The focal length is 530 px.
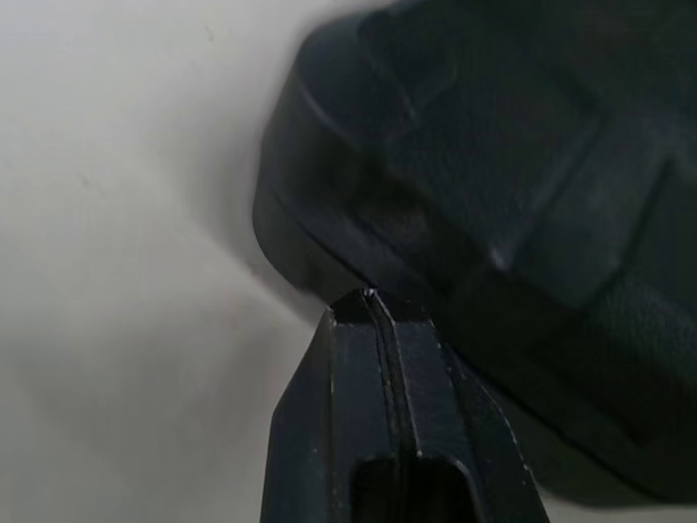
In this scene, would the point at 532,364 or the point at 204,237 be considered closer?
the point at 532,364

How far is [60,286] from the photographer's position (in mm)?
105

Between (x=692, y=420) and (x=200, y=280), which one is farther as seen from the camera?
(x=200, y=280)

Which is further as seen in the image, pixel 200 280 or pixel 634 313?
pixel 200 280

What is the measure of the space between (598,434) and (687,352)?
0.079 feet

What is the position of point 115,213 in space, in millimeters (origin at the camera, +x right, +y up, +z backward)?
(-52, 11, -115)

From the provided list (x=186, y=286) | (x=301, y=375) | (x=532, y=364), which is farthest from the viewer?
(x=186, y=286)

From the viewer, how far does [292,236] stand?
111mm

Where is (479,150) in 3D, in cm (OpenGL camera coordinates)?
(2.1, 1.8, -8.8)

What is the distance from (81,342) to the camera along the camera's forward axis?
10.1 cm

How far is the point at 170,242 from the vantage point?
116 mm

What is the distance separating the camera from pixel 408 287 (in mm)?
95

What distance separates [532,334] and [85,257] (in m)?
0.090

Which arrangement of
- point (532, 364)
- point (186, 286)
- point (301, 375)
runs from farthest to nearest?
point (186, 286) > point (532, 364) > point (301, 375)

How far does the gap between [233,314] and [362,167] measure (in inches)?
1.86

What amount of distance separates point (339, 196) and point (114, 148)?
0.203 ft

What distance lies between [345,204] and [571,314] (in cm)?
4.1

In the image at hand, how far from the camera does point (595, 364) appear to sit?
0.278ft

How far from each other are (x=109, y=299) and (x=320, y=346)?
55 millimetres

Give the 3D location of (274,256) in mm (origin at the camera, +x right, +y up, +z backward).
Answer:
(-17, 1, -121)

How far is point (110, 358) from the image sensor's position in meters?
0.101

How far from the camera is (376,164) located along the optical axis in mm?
84

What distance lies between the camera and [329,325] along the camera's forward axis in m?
0.080
